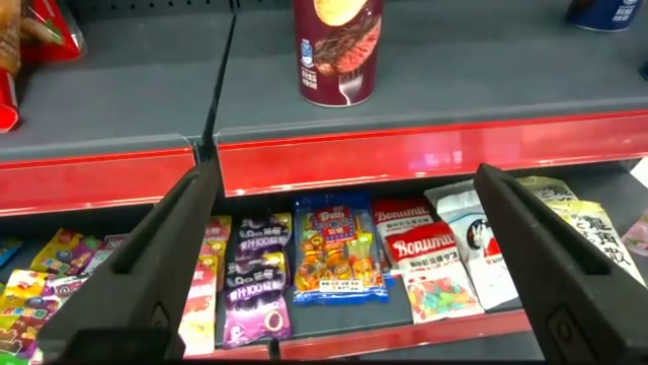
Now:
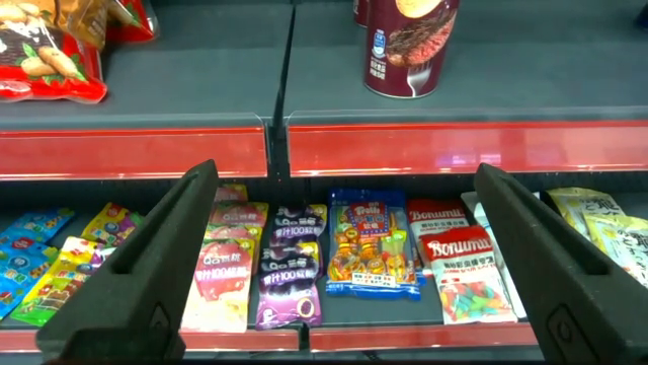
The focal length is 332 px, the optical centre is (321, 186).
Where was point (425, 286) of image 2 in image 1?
[393, 287]
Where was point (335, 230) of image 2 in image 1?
[300, 238]
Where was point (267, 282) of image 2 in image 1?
[233, 298]
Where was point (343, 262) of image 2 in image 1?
[310, 270]
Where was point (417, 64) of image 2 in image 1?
[347, 72]
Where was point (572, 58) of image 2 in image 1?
[507, 55]
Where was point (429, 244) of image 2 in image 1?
[395, 245]
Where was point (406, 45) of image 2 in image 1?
[333, 53]
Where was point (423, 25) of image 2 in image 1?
[347, 33]
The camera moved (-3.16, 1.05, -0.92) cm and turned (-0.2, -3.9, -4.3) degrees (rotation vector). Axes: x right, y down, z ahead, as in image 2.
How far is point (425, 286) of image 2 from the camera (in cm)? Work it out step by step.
Match in image 1: (393, 287)
Lens distortion: small
Corrected for the turn = (393, 287) rotated by (0.2, 3.9, 4.3) degrees = (409, 293)
Parallax in x = 409 - 425 = -16 px
Pixels from centre = 409 - 321 = 88 px
Depth = (focal length * move right - pixels from centre * move ahead) / parallax = (332 * (-3.16) - 88 * (-0.92)) / (-16) = (-1049.12 - (-80.96)) / (-16) = -968.16 / (-16) = 60.5 cm
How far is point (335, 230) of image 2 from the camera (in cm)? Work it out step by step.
Match in image 1: (300, 238)
Lens distortion: small
Corrected for the turn = (300, 238) rotated by (0.2, 3.9, 4.3) degrees = (319, 236)
Parallax in x = 319 - 335 = -16 px
Pixels from centre = 319 - 321 = -2 px
Depth = (focal length * move right - pixels from centre * move ahead) / parallax = (332 * (-3.16) - (-2) * (-0.92)) / (-16) = (-1049.12 - 1.84) / (-16) = -1050.96 / (-16) = 65.7 cm
